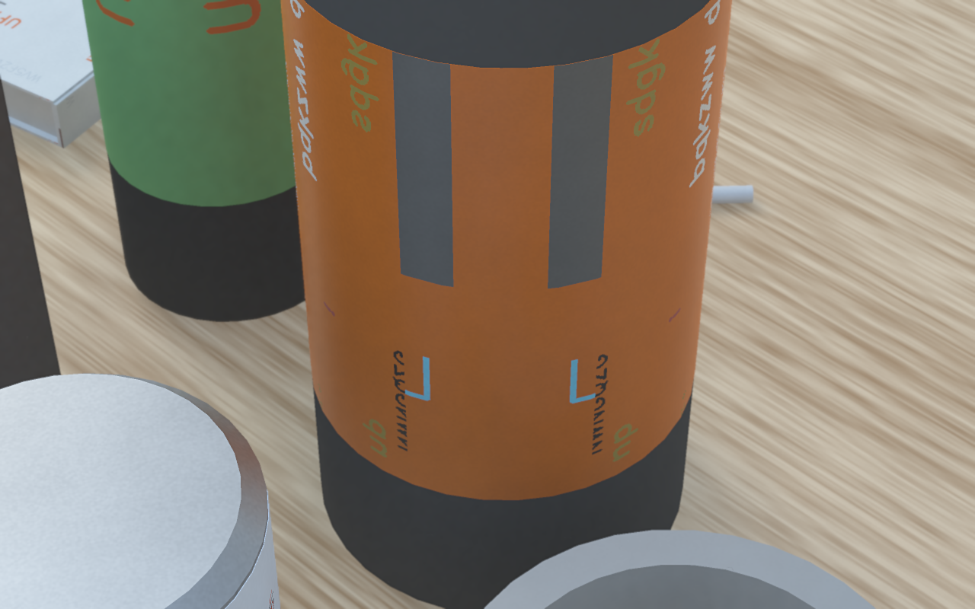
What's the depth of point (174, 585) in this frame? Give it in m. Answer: 0.319 meters
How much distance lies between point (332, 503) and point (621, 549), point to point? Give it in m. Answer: 0.087 meters
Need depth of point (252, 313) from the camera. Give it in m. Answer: 0.537 meters
